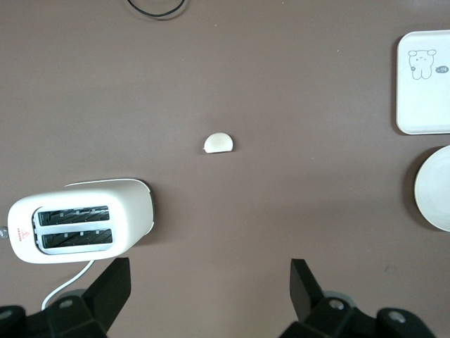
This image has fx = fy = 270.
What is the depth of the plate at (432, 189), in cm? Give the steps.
Physical size ≈ 15.5 cm
Edges: (432, 155), (432, 224)
Size in pixels = 224 - 155 = 69 px
Distance = focal length · physical size / size in pixels = 270 · 15.5 / 69 = 60.7 cm
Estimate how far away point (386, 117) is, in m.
0.611
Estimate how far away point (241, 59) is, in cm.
60.7
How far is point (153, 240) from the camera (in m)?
0.642
